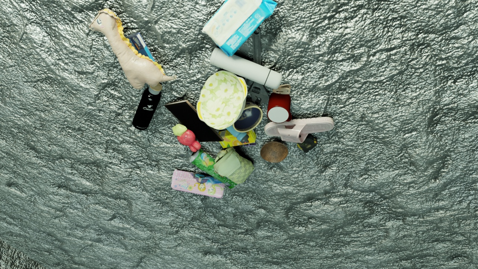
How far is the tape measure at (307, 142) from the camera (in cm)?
124.7
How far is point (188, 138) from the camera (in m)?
1.29
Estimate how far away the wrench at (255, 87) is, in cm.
107.5
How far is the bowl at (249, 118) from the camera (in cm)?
117.7
